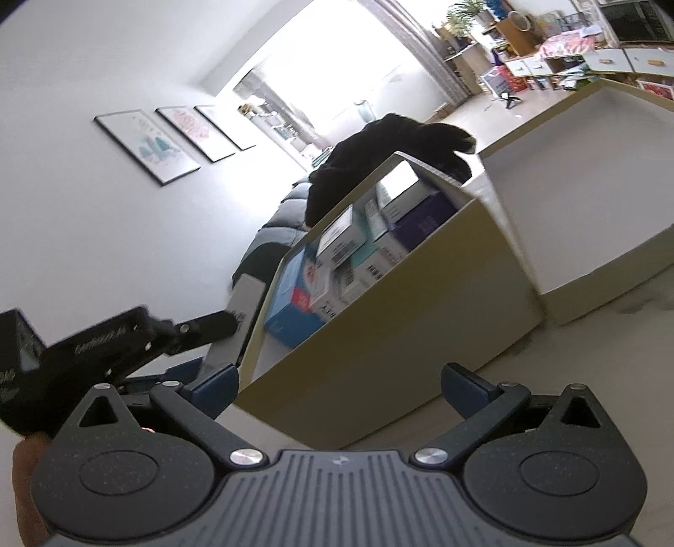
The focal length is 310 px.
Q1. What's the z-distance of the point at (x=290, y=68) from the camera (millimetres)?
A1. The camera is 3713 millimetres from the point at (x=290, y=68).

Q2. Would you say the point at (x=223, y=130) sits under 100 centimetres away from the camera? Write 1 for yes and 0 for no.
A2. 0

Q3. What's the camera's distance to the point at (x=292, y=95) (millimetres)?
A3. Somewhere near 3967 millimetres.

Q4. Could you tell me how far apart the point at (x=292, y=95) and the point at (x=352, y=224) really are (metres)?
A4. The distance is about 4.630 metres.

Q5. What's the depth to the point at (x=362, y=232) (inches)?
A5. Roughly 14.7 inches.

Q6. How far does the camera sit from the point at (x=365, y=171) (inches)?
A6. Somewhere near 36.3 inches.

